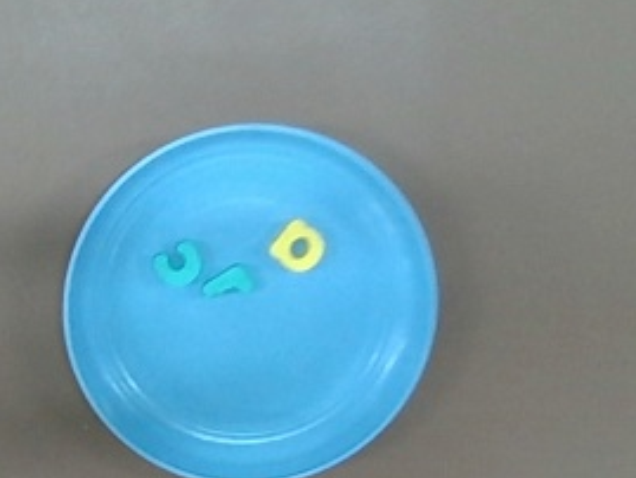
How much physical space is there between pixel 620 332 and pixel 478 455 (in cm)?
10.6

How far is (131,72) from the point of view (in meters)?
0.473

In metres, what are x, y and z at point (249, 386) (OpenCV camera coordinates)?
(-0.038, 0.082, 0.503)

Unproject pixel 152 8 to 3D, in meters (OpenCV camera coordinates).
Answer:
(-0.084, -0.115, 0.470)

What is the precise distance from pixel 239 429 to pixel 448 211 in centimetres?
16.4

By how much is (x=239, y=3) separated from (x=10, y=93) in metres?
0.125

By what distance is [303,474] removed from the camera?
0.500 meters

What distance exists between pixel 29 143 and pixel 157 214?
0.075 meters

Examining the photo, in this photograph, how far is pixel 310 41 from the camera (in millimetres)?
487

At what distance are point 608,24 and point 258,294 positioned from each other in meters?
0.227

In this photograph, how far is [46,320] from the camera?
1.592 ft

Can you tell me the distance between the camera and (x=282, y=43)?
0.484 metres

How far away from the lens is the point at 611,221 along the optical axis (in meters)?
0.532

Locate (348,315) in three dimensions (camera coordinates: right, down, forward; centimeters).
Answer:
(1.6, 4.3, 50.6)

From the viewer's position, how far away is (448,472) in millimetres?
542

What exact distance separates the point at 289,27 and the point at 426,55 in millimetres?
73

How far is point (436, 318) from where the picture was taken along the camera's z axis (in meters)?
0.497

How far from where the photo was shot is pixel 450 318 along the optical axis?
52.5 cm
